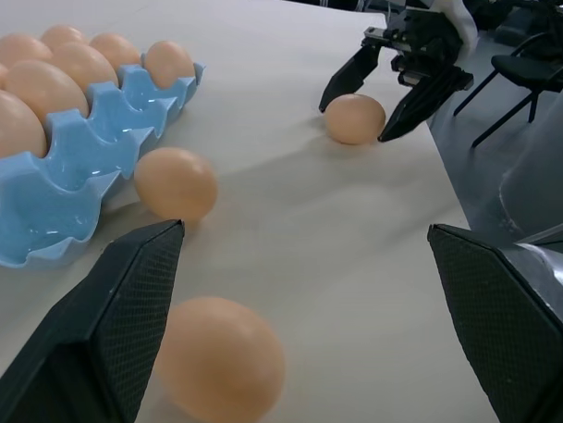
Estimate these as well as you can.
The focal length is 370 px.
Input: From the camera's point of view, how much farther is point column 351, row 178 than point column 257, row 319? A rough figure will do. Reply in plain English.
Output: Along the viewing axis, point column 351, row 178 lies beyond point column 257, row 319 by 123 mm.
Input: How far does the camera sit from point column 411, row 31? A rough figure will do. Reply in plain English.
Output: From the viewpoint of this photo, point column 411, row 31 is 273 mm away.
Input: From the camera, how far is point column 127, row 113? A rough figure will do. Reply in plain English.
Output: By my estimate, point column 127, row 113 is 246 mm from the camera.
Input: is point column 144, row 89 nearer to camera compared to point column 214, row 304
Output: no
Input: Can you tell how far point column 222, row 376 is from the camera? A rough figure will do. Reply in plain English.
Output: The distance from the camera to point column 222, row 376 comes out to 121 mm.
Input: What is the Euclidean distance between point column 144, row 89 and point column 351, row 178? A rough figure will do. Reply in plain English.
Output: The straight-line distance between point column 144, row 89 and point column 351, row 178 is 169 mm.
